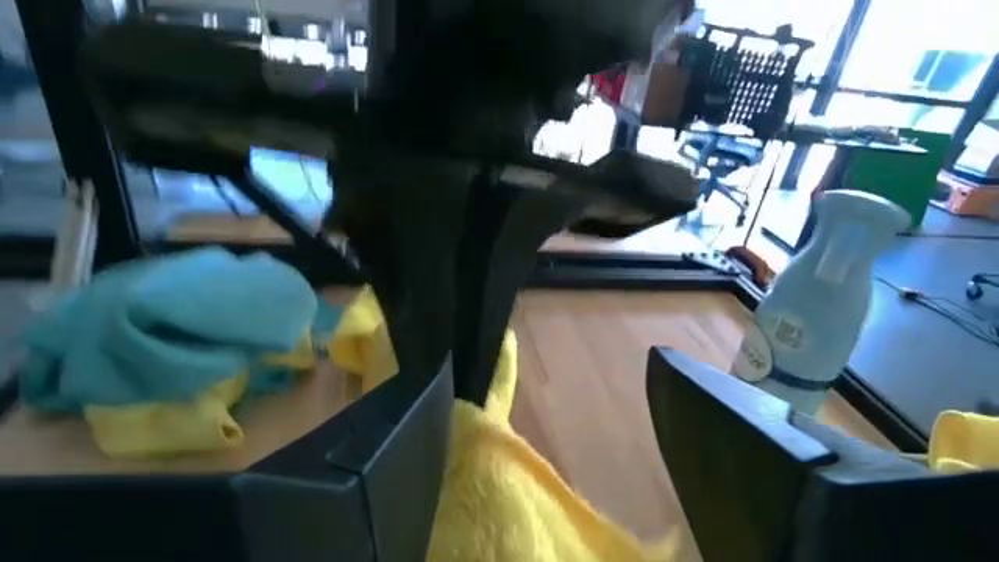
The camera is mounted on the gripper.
If something struck the teal towel at (175, 320) on its right as seen in the photo, would the teal towel at (175, 320) move toward the edge or the middle of the frame?
Answer: the edge
To find the bottle at (799, 341) in a copy of this photo rotated 180 degrees, should you look on the right or left?
Answer: left
Suppose the teal towel at (175, 320) gets flicked horizontally so it crosses the whole picture before leaving. Does it go right or left?
Answer: right
